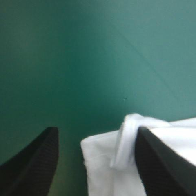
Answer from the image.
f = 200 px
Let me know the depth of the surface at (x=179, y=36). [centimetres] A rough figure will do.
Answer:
18 cm
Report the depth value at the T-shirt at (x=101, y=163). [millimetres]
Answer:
171 mm
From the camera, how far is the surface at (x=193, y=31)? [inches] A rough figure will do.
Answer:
7 in
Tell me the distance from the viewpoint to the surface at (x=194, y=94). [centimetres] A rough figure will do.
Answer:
17 cm
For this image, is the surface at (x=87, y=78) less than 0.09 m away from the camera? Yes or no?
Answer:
no
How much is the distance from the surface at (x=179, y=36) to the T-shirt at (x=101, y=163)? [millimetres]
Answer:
128 mm
